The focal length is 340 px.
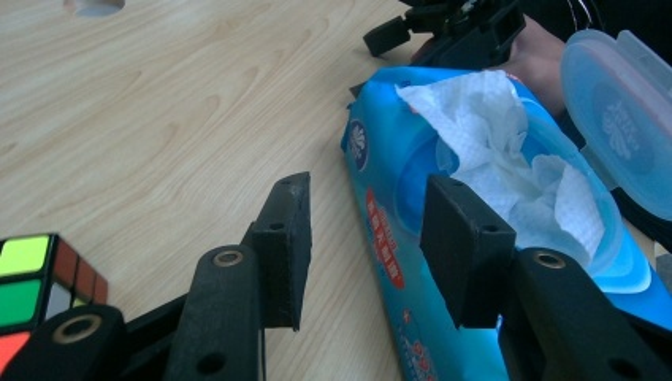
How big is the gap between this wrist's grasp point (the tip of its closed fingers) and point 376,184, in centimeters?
8.4

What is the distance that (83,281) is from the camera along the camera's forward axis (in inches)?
5.84

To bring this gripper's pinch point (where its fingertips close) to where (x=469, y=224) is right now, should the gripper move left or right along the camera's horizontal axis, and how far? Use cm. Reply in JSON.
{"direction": "right", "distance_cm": 2.0}

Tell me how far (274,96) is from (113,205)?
0.469ft

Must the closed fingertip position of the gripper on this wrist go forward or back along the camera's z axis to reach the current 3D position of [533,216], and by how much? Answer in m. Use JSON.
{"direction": "forward", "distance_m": 0.046}

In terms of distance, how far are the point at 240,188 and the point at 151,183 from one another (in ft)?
0.180

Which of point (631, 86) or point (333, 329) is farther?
point (333, 329)

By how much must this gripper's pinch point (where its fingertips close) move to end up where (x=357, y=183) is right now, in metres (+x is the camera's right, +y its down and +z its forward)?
(0.004, -0.011, 0.109)

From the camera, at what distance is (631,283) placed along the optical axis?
14.8 cm

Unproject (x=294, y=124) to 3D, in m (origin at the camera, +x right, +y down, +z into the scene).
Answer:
(-0.031, -0.051, 0.266)

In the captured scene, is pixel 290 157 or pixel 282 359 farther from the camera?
pixel 290 157

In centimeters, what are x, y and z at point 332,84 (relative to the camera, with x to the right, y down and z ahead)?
(-0.2, -9.2, 30.2)

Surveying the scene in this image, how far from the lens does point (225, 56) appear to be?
0.300 meters

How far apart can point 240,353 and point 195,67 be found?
286mm

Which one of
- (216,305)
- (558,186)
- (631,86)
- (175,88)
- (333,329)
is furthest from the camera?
(175,88)

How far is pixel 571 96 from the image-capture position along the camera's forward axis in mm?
173

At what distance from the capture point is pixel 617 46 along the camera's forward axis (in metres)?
0.134

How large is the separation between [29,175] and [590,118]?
0.313m

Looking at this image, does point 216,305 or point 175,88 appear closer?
point 216,305

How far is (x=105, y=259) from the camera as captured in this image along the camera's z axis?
185 mm

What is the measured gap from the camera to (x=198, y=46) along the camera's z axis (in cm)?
30.1

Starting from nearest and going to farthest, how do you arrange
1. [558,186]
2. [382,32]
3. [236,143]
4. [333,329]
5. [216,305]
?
1. [216,305]
2. [558,186]
3. [333,329]
4. [236,143]
5. [382,32]

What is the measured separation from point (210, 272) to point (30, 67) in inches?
11.65

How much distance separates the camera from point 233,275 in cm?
6.6

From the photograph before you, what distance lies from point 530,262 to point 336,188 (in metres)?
0.175

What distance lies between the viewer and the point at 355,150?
219 mm

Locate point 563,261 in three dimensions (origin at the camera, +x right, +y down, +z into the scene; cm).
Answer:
(4.6, 1.4, 6.9)
